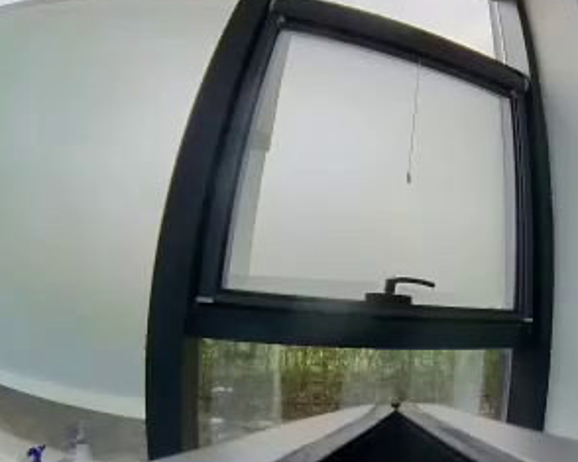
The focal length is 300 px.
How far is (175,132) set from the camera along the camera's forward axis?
81.3 centimetres

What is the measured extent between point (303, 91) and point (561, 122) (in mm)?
776

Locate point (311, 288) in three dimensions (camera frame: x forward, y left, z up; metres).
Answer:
(0.694, -0.049, -0.133)

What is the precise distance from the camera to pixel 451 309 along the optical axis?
627 mm

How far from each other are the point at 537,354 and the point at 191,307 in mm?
869

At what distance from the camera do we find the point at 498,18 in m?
0.961

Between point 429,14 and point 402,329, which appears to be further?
point 429,14

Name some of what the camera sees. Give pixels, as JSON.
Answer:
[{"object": "thin pull cord", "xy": [413, 120]}]

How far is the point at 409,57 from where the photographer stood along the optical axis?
80.8cm

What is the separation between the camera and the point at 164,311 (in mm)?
588

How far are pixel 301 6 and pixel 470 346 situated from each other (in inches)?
41.22

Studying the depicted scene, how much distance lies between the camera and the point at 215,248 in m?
0.644

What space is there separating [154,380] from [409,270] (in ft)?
2.065

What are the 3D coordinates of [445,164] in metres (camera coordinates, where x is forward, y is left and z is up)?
(0.770, -0.437, 0.207)

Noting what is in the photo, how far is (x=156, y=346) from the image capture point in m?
0.574

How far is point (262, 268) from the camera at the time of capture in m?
0.704
